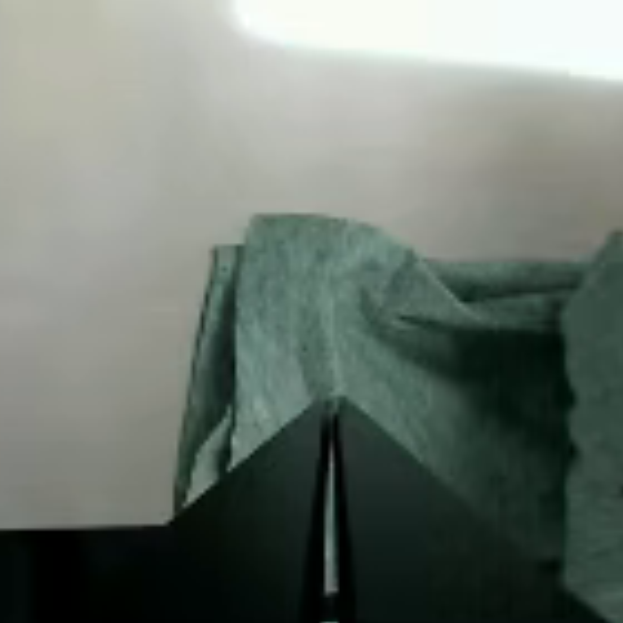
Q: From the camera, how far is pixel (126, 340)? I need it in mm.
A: 381 millimetres
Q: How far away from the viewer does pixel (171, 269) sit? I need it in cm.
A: 38 centimetres
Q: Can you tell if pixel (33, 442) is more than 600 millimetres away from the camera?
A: No
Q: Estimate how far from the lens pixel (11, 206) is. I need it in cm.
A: 37 centimetres
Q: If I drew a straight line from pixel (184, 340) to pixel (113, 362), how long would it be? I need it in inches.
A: 1 inch
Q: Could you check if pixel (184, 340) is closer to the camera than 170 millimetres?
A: No
